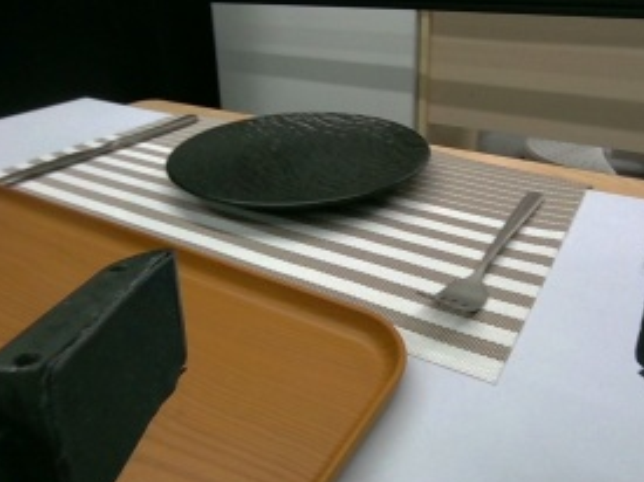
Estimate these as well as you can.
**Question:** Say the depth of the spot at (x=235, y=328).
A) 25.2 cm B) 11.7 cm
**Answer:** A)

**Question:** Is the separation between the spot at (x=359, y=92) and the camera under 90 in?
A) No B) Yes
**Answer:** B)

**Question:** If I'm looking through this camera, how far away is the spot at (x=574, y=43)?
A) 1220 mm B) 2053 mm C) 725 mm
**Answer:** A)

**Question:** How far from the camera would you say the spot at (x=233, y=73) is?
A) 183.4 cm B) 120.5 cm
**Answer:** A)

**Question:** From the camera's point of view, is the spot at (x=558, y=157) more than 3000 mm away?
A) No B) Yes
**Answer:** A)

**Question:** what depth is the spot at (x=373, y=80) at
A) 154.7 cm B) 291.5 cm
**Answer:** A)

